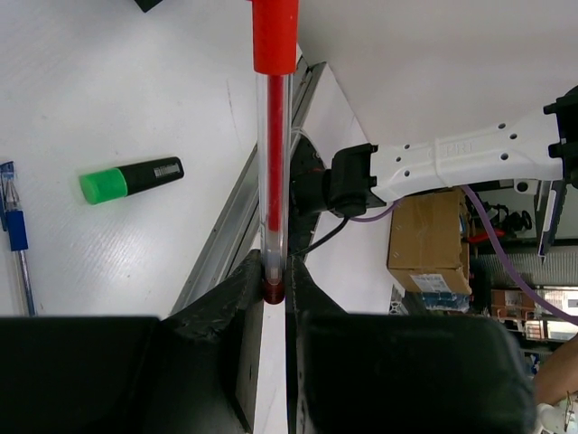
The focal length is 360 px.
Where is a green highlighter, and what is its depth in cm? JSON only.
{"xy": [121, 181], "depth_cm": 31.5}
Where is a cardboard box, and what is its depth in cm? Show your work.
Pixel: (428, 261)
Endpoints: (390, 244), (461, 241)
Size in the image = sqrt((461 - 390)**2 + (244 - 241)**2) = 71 px
Physical size ~ 16.3 cm
Depth = focal length * physical size / size in the image = 360 * 16.3 / 71 = 82.6 cm
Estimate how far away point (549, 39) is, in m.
0.541
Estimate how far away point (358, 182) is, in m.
0.460
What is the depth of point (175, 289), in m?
0.372
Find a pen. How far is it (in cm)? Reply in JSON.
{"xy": [13, 216], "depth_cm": 25.5}
